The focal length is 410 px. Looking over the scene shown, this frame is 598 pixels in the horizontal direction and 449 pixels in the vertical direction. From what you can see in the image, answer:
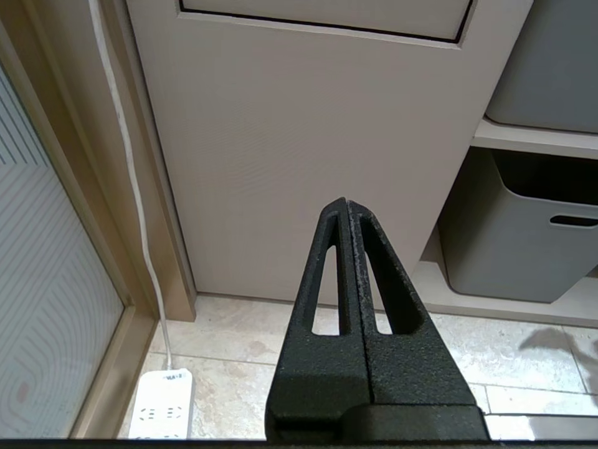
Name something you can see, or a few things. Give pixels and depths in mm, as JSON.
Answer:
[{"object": "power strip", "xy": [162, 405], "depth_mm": 692}]

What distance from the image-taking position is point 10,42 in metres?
0.38

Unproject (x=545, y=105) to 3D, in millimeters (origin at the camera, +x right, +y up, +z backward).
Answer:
(314, 152, -504)

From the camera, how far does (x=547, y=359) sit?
0.79m

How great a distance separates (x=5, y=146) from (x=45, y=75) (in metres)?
0.09

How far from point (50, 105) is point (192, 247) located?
0.37 meters

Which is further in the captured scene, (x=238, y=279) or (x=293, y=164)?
(x=238, y=279)

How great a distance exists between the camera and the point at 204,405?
72.3cm

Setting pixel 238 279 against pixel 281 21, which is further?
pixel 238 279

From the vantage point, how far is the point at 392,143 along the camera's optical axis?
53.4 centimetres

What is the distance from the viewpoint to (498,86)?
515 mm

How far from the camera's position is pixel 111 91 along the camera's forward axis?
426mm

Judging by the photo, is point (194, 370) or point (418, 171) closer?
point (418, 171)

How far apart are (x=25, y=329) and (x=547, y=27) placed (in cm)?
68.8

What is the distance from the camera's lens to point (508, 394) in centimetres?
74.4

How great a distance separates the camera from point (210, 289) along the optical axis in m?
0.88

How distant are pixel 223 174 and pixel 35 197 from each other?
242mm

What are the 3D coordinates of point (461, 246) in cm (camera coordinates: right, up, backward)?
(32.2, -4.3, -79.2)
